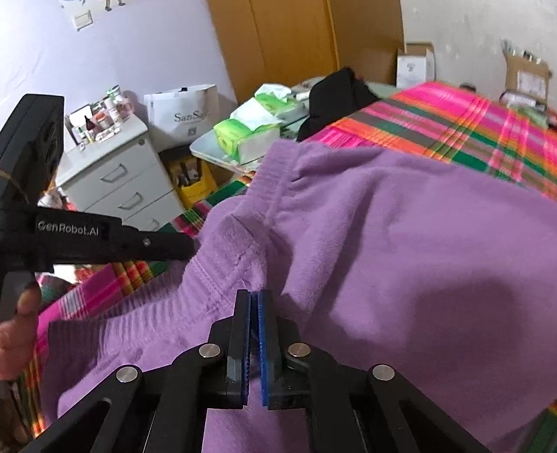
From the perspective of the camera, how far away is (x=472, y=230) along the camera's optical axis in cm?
15.6

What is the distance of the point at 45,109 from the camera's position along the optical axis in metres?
0.10

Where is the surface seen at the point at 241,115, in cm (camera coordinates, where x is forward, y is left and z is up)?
(53.1, 7.5, 23.7)

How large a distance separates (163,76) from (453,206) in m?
1.44

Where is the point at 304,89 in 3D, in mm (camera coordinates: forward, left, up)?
(768, -90, 433)

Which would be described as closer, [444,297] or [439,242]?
[444,297]

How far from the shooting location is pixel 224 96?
4.723ft

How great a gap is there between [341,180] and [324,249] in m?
0.07

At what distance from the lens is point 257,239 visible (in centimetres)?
15.9

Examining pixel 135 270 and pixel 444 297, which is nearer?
pixel 444 297

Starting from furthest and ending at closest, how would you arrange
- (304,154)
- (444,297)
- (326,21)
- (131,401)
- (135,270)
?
(326,21) → (304,154) → (135,270) → (444,297) → (131,401)

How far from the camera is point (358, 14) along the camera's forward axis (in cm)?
74.2

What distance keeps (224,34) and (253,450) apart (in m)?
1.55

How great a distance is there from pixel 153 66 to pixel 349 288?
1.44m

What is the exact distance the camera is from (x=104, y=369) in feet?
0.41

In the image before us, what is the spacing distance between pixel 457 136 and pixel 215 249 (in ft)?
0.97

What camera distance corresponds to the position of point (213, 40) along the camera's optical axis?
1.20 m

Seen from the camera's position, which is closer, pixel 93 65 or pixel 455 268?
pixel 455 268

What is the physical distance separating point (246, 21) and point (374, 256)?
1.25 m

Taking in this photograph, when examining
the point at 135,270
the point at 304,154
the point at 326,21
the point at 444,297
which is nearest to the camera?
the point at 444,297

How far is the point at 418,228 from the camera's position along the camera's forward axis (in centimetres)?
16.9

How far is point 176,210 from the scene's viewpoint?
43.30 inches

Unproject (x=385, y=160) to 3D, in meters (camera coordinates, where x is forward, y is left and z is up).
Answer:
(0.211, -0.092, 0.056)
